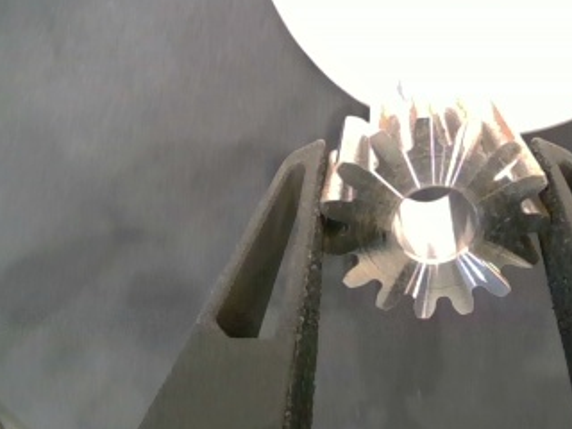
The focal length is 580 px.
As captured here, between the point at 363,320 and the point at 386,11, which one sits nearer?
the point at 386,11

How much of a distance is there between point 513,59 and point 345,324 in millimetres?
109

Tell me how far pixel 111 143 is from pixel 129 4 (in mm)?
49

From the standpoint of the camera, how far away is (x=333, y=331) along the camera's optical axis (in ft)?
0.705

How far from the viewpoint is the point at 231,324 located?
8.5 cm

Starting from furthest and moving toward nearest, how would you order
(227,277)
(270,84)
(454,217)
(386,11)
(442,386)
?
1. (442,386)
2. (270,84)
3. (386,11)
4. (454,217)
5. (227,277)

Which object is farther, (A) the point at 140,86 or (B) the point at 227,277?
(A) the point at 140,86

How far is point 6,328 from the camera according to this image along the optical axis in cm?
25.5

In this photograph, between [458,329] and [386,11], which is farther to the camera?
[458,329]

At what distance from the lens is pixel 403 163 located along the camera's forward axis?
0.105 m

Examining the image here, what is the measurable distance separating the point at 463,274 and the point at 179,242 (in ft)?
0.437

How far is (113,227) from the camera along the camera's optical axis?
226 millimetres

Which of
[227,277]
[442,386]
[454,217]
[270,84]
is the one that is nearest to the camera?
[227,277]

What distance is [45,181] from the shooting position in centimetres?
22.7

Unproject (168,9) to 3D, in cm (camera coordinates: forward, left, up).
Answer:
(19.2, 3.7, 6.6)

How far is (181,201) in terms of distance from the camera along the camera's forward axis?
0.703 ft

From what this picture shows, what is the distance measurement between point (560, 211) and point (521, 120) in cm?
8.0

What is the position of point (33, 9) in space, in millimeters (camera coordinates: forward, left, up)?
(205, 84, 69)

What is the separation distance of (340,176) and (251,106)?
9.5cm

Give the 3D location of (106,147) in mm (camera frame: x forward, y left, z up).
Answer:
(215, 62, 24)

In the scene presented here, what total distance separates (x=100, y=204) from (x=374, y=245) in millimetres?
141

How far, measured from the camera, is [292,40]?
0.183 m

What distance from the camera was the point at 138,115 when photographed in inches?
8.17
